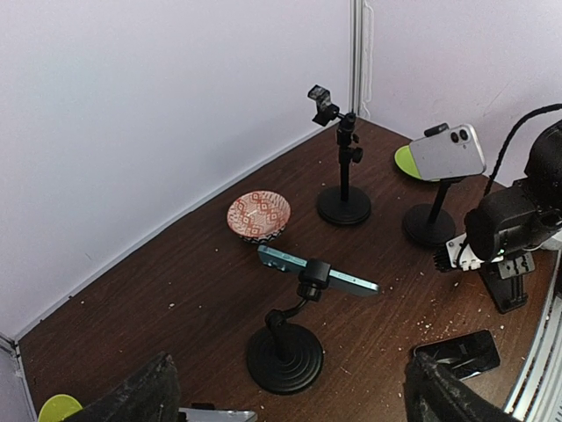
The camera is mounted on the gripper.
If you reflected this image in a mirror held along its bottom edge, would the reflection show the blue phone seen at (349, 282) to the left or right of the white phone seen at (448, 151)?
Left

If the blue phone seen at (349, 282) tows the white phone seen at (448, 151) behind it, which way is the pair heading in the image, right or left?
Left

